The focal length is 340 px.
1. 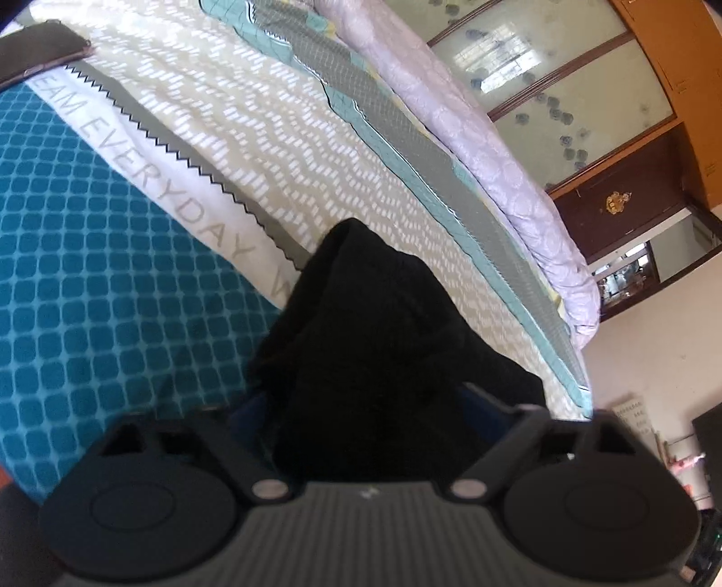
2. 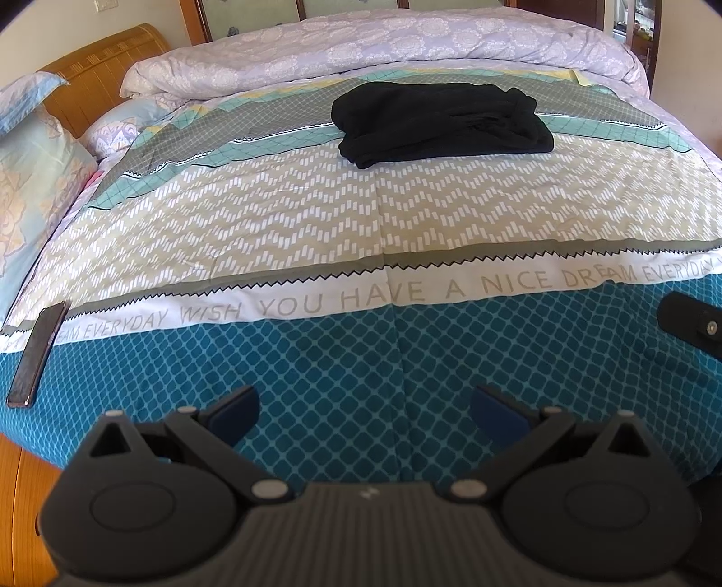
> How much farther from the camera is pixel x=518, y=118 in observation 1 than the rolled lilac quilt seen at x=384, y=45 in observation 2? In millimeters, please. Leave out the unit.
996
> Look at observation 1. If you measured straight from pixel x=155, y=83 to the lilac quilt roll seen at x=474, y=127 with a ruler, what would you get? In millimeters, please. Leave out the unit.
952
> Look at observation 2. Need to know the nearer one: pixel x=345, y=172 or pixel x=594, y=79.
pixel x=345, y=172
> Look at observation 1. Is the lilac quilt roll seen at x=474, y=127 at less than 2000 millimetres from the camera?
Yes.
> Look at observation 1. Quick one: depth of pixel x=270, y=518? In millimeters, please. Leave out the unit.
50
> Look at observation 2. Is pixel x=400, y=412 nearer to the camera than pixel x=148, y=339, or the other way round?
pixel x=400, y=412
